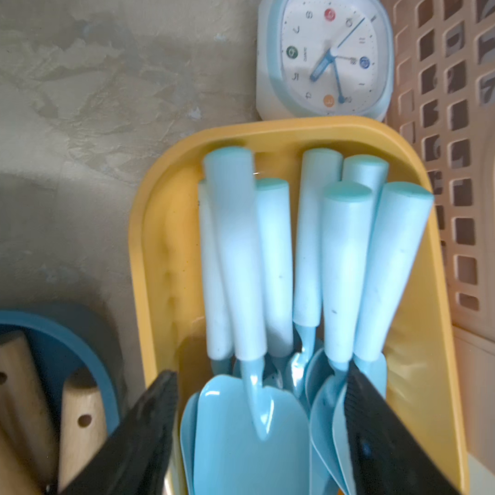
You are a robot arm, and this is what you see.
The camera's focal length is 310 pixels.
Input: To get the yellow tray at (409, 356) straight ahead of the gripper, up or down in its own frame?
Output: Down
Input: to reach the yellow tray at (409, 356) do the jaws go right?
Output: Yes
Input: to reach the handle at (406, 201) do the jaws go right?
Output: Yes
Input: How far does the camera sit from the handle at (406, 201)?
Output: 14.9 cm
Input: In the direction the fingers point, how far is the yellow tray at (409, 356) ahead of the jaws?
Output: 7.3 cm
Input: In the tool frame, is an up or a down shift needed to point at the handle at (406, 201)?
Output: Up
